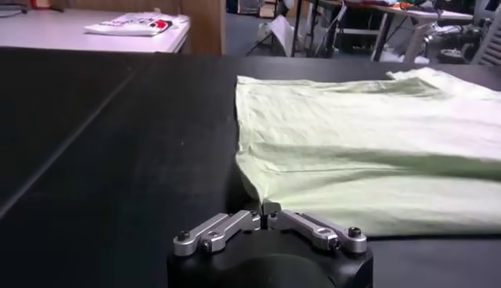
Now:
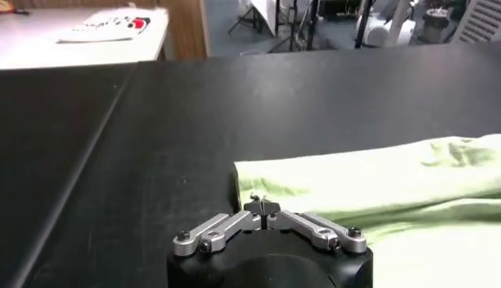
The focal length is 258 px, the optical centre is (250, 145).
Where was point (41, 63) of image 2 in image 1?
[66, 46]
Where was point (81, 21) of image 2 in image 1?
[108, 19]
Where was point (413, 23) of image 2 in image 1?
[427, 60]
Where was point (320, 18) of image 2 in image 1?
[336, 49]
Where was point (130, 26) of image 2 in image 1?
[152, 25]
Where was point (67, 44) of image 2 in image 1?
[93, 35]
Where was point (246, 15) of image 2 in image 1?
[264, 40]
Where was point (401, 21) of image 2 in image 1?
[415, 54]
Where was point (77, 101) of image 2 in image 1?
[93, 76]
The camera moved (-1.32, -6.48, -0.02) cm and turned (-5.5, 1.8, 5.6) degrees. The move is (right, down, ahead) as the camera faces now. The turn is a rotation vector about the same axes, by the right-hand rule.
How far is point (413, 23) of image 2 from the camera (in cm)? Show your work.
Match in image 1: (427, 60)
Lens distortion: small
Corrected for the turn = (427, 60) rotated by (5.5, -1.8, -5.6) degrees = (412, 17)
Disparity in y = 17 − 23 = -6 px, too small to triangulate
Depth ≈ 258.5 cm
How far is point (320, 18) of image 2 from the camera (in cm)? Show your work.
Match in image 1: (336, 49)
Lens distortion: small
Corrected for the turn = (336, 49) rotated by (5.5, -1.8, -5.6) degrees = (319, 13)
Disparity in y = 13 − 18 = -5 px, too small to triangulate
Depth ≈ 363.6 cm
